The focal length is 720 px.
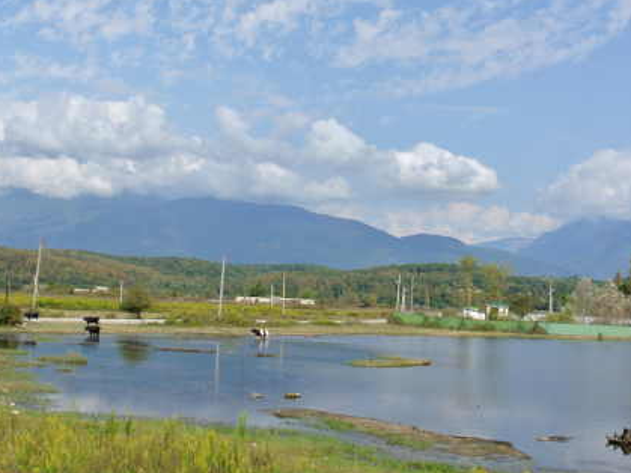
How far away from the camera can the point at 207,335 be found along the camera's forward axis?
61994 millimetres

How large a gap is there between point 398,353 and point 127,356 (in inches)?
886

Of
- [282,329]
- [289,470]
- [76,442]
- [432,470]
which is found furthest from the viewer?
[282,329]

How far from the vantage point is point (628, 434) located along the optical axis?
843 inches

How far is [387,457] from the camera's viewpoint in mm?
17022

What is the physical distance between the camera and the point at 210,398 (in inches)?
1058

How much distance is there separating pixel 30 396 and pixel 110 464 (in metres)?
15.5

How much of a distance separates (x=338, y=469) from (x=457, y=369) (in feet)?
104

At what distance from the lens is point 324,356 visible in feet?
160

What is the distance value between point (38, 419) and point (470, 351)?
49920mm

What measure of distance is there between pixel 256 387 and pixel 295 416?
790 cm

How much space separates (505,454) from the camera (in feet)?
61.5

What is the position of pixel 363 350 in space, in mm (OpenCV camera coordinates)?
(3854, 8888, 56488)

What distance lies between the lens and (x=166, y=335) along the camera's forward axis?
59493mm

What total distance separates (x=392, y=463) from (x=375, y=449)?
6.94ft

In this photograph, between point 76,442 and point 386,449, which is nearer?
point 76,442

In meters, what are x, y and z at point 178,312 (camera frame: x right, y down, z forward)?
(-14.75, 8.32, 80.74)

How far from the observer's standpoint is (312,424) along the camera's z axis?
21.9 meters

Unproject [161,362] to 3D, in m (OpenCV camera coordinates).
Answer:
(-8.01, 6.65, 39.30)

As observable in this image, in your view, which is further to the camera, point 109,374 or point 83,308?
point 83,308

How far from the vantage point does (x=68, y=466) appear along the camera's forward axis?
9000 millimetres

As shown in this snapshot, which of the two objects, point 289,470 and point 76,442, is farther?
point 289,470

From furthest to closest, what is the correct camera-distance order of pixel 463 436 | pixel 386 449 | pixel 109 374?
pixel 109 374
pixel 463 436
pixel 386 449
